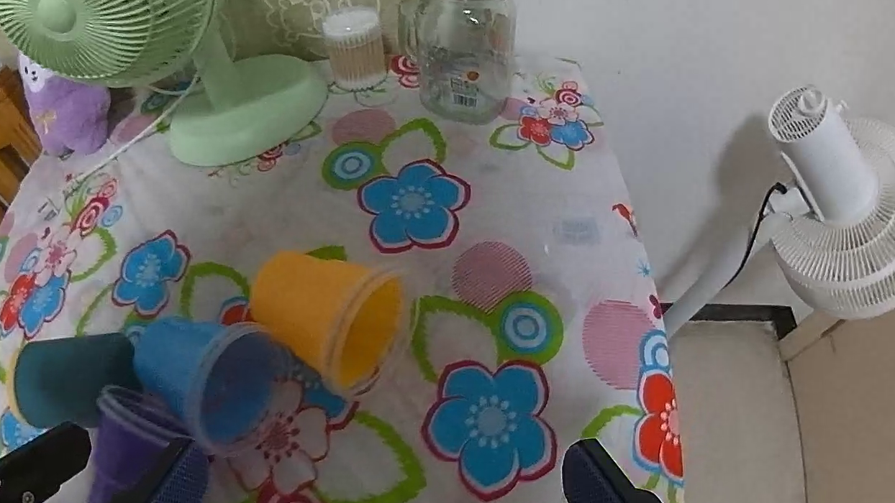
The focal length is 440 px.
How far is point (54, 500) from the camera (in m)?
0.253
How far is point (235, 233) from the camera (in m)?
0.340
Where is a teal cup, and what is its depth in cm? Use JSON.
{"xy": [68, 377], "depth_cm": 24.0}
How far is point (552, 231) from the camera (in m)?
0.307
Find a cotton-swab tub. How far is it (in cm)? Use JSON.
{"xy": [352, 50], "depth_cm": 36.6}
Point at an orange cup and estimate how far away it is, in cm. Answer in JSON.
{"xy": [331, 316], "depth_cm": 21.7}
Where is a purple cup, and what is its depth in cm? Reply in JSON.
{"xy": [122, 449], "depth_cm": 19.9}
